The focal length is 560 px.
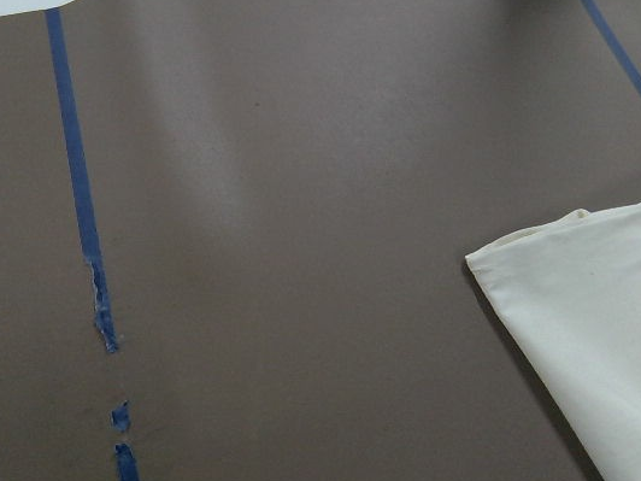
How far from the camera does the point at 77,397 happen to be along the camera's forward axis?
11.42 inches

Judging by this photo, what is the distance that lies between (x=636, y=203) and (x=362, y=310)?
0.202m

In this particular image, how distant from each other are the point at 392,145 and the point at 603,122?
0.154 metres

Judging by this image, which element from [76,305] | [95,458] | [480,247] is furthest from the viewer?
[480,247]

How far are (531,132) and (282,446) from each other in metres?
0.265

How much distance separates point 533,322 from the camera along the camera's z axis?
0.331 meters

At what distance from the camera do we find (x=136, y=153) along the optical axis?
0.353m

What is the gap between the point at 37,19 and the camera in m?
0.389

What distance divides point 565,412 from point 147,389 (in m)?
0.227

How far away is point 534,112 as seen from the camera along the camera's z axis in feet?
1.308

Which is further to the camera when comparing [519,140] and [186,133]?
[519,140]

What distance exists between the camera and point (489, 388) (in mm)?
314

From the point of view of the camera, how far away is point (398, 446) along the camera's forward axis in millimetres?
297

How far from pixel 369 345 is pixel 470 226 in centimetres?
10.3

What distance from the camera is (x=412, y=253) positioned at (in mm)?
344

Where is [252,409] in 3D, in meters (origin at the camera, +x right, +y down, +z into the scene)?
(-0.036, 0.090, 0.297)

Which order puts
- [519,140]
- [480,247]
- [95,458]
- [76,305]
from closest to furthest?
[95,458]
[76,305]
[480,247]
[519,140]

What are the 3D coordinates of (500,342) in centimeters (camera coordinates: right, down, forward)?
(10.3, 5.9, 32.7)

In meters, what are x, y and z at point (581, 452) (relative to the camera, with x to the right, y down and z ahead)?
(0.140, 0.114, 0.306)

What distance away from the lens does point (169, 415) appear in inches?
11.48

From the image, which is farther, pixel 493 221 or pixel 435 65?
pixel 435 65

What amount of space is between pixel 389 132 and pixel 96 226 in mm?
198

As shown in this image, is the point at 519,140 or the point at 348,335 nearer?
the point at 348,335
